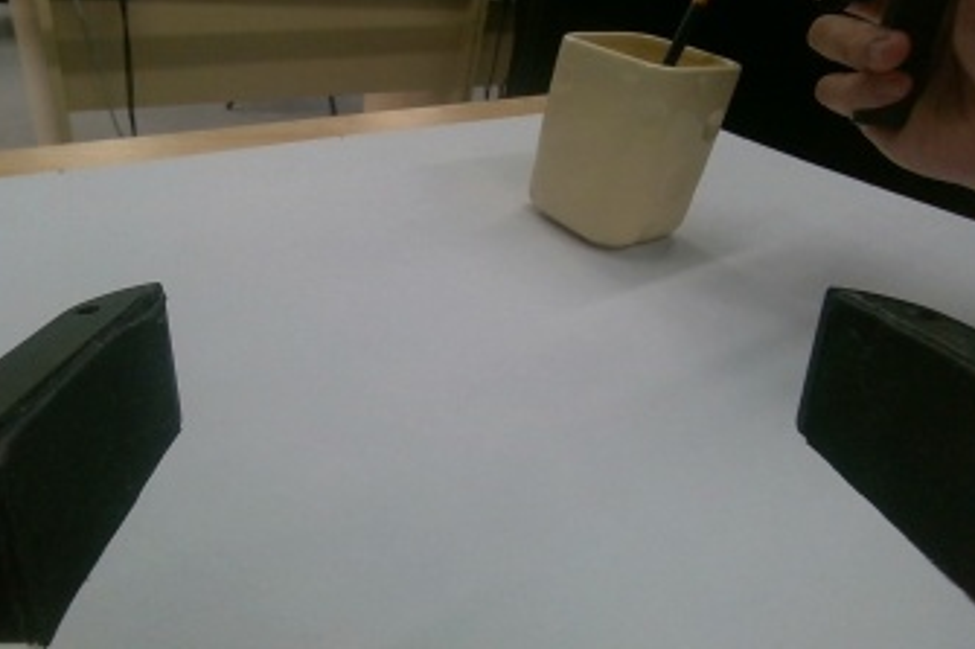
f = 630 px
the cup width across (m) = 0.098
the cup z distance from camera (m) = 0.339
